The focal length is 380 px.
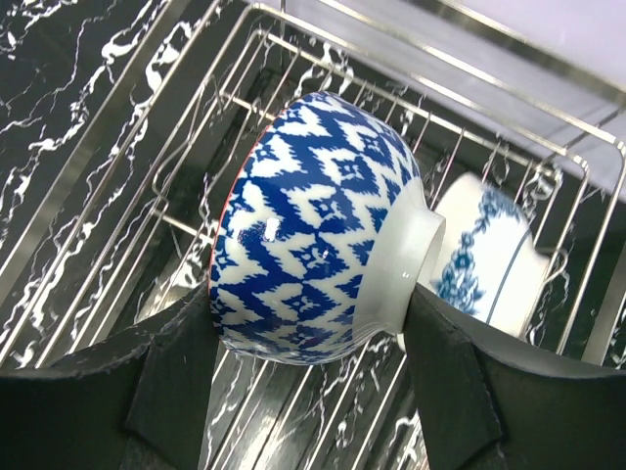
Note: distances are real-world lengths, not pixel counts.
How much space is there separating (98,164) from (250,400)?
0.336m

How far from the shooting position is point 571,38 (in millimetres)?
228

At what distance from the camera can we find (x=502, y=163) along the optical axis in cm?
33.5

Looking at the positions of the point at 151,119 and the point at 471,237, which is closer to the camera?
the point at 471,237

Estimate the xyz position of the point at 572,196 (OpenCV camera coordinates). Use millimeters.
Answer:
(225, -38, 334)

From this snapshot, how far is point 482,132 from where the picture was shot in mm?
338

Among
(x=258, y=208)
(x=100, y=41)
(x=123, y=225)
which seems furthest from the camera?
(x=100, y=41)

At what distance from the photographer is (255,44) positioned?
340 millimetres

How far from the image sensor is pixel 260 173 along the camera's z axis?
0.374 feet

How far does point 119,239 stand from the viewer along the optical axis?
0.312 m

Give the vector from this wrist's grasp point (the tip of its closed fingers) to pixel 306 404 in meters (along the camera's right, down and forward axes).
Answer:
(-0.006, 0.112, 0.153)

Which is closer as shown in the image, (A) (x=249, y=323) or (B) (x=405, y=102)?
(A) (x=249, y=323)

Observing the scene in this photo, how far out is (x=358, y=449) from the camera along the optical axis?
62 mm

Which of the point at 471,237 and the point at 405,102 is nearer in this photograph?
the point at 471,237

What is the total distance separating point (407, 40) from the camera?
265 mm

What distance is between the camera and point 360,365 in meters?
0.071

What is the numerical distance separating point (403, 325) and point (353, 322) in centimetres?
4.6

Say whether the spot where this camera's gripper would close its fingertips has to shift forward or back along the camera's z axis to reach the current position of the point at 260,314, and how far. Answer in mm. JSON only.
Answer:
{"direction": "back", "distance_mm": 27}

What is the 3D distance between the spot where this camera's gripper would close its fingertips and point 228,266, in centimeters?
4.2

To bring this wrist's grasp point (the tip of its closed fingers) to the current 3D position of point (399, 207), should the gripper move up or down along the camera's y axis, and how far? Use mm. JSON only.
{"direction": "up", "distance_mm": 30}

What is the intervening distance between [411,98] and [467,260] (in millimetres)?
200

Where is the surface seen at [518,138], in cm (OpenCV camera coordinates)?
(17.8, -8.8, 33.4)

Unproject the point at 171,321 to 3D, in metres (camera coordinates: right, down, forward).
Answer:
(-0.040, 0.023, 0.105)

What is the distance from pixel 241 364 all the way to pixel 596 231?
0.367 meters

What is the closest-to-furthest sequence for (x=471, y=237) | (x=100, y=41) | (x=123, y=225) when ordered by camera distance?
1. (x=471, y=237)
2. (x=123, y=225)
3. (x=100, y=41)

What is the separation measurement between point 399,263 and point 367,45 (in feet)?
0.849

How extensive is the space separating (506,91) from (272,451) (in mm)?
280
